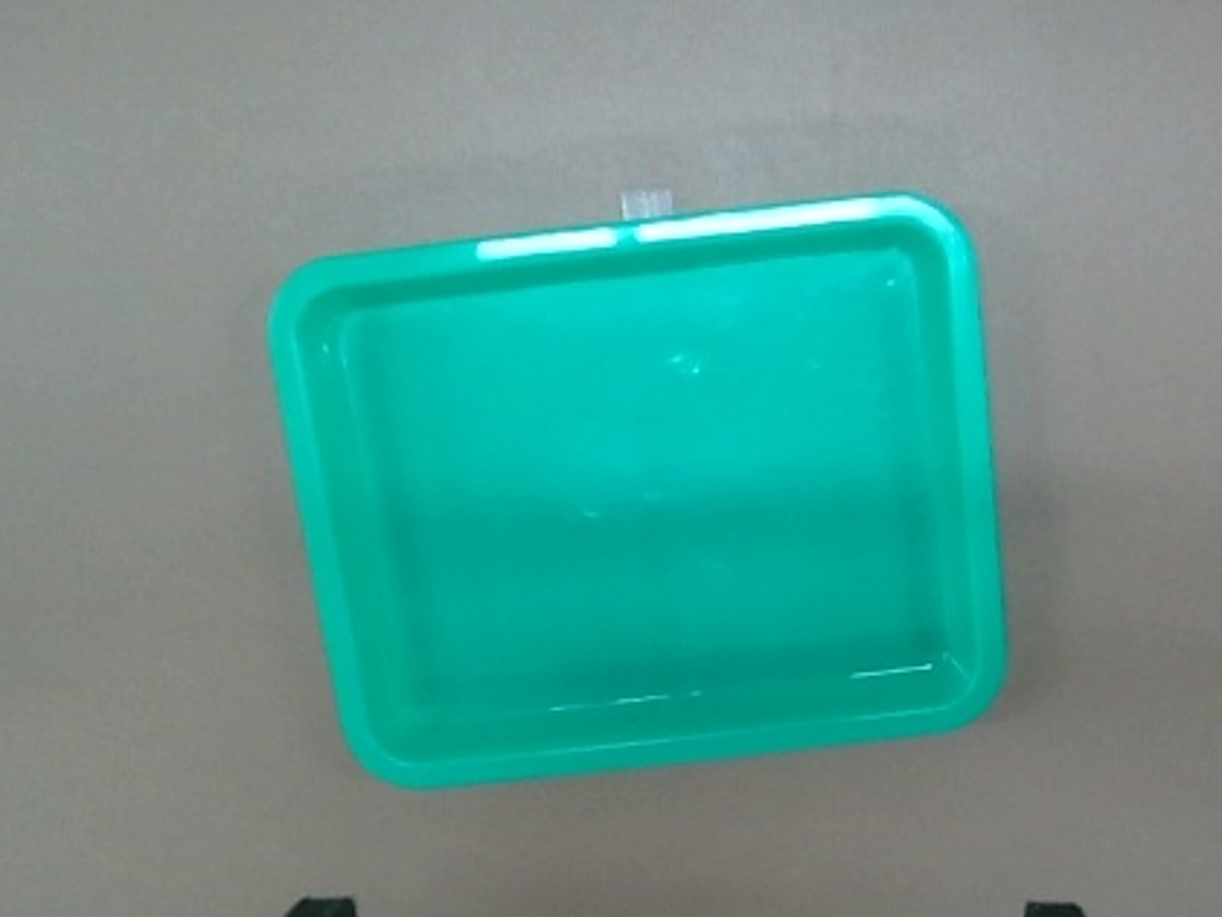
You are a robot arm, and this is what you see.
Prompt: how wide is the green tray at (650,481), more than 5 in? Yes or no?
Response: yes

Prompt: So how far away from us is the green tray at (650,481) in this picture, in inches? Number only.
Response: 22.3

